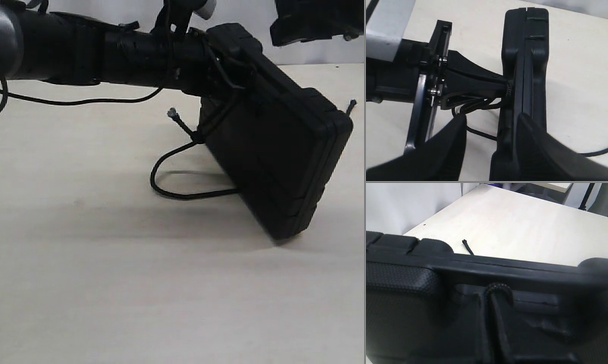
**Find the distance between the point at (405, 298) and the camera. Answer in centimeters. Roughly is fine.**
11 cm

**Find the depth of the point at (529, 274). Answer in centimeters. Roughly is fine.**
12 cm

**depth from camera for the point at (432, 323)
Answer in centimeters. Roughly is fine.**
13 cm

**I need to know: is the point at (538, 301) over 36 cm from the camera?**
No

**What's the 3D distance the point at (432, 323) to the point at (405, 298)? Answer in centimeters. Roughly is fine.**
3 cm

